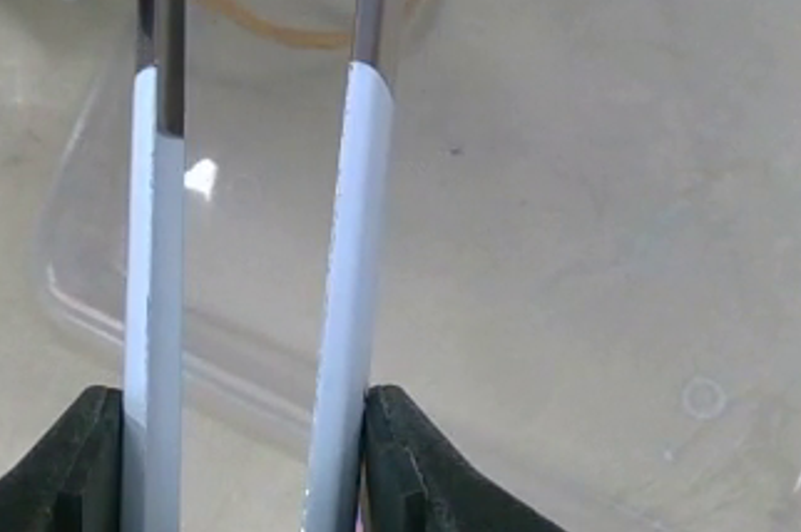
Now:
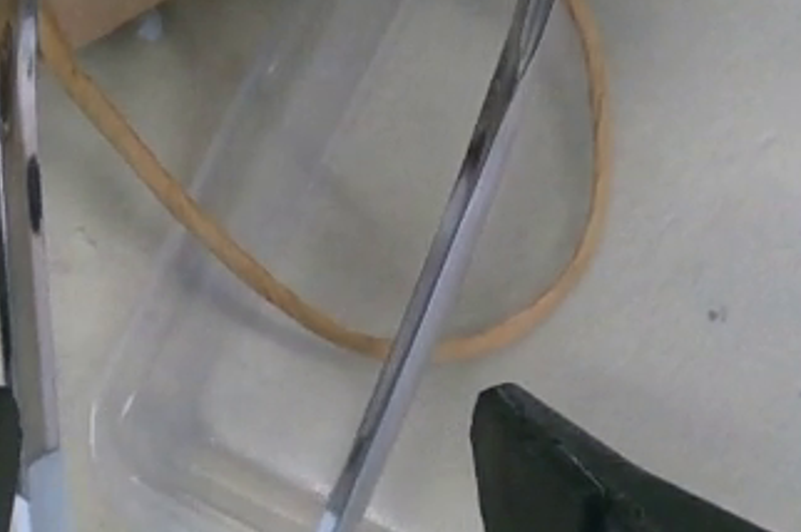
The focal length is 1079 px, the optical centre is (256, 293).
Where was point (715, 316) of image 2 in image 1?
[457, 153]
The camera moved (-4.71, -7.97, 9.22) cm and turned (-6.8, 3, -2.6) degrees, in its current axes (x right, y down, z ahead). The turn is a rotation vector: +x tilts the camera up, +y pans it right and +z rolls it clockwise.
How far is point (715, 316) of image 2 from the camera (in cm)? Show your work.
In image 1: (457, 153)
Lens distortion: small
Without the rotation = (457, 153) rotated by (6.8, -3, 2.6) degrees = (412, 30)
Disparity in x = 412 − 715 = -303 px
Pixels from centre = 412 − 256 = 156 px
Depth = (focal length × move right − pixels from centre × move ahead) / disparity = (1079 × (-4.71) − 156 × 9.22) / (-303) = (-5082.09 − 1438.32) / (-303) = -6520.41 / (-303) = 21.5 cm
